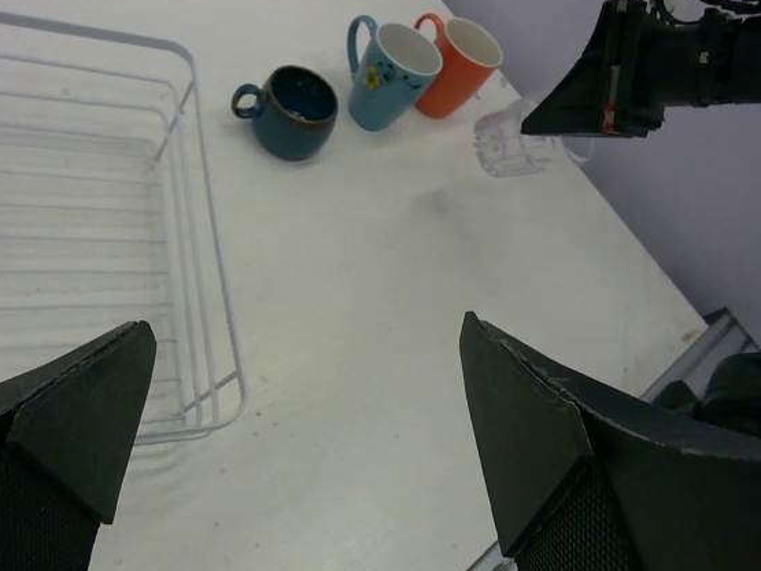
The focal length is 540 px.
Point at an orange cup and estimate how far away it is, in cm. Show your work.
Location: (466, 45)
Endpoints: (458, 17), (459, 105)
Apparent size = √((459 − 458)² + (105 − 17)²) = 88 px
True size ≈ 10.4 cm
Distance from the camera = focal length × true size / apparent size = 540 × 10.4 / 88 = 63.8 cm
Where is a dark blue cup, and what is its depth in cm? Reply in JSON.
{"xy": [287, 121], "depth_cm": 51.2}
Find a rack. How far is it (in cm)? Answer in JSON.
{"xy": [65, 125], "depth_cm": 47.8}
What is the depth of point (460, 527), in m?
0.439
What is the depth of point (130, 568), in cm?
33.8
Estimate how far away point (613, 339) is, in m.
0.628
